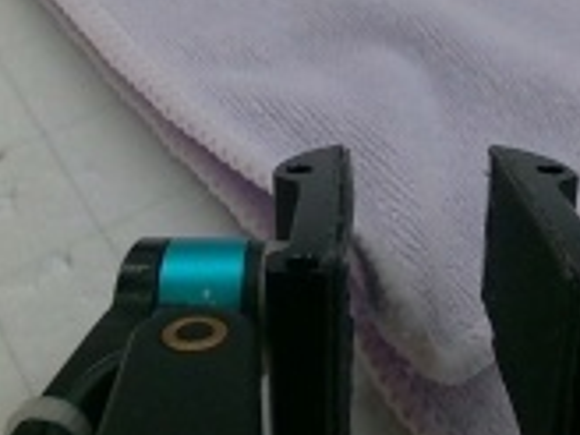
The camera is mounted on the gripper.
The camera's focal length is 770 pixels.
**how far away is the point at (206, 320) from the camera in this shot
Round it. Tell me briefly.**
I'd estimate 3 in.

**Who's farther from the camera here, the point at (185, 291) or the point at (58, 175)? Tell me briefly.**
My answer is the point at (58, 175).

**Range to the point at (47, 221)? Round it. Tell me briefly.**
Looks like 5 in.

